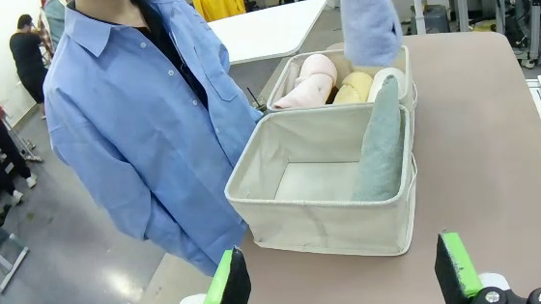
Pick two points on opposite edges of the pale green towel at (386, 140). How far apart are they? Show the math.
True size ≈ 6.0 cm
Opposite edges: (364, 136), (401, 144)
Apparent size = √((401 - 364)² + (144 - 136)²) = 38 px
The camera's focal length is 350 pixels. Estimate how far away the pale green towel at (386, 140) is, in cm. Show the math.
Distance from the camera = focal length · true size / apparent size = 350 · 6.0 / 38 = 55.3 cm
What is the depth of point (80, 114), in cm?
53.1
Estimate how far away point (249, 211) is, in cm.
54.0
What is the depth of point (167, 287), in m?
1.67
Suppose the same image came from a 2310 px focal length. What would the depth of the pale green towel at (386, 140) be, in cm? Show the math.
Distance from the camera = focal length · true size / apparent size = 2310 · 6.0 / 38 = 364.7 cm
